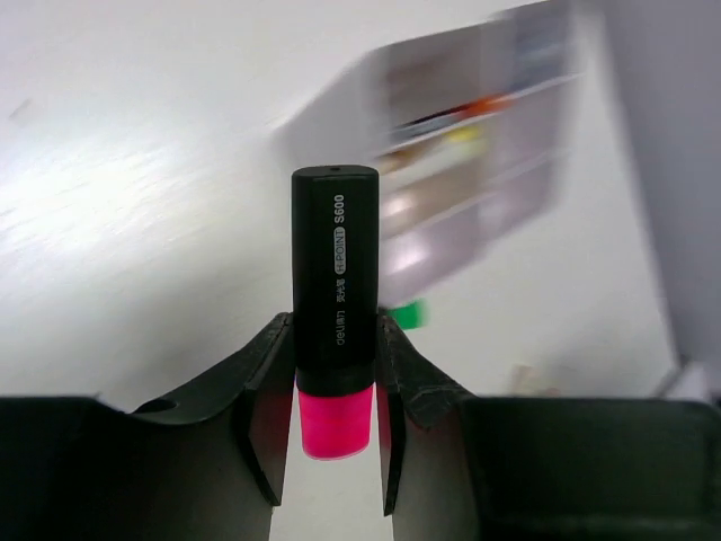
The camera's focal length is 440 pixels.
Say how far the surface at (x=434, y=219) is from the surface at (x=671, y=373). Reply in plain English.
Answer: roughly 557 mm
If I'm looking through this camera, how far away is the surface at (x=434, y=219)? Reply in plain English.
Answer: Roughly 298 mm from the viewpoint.
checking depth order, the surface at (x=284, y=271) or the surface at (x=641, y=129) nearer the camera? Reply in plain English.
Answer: That would be the surface at (x=284, y=271).
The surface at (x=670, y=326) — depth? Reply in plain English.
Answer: Estimated at 661 mm.
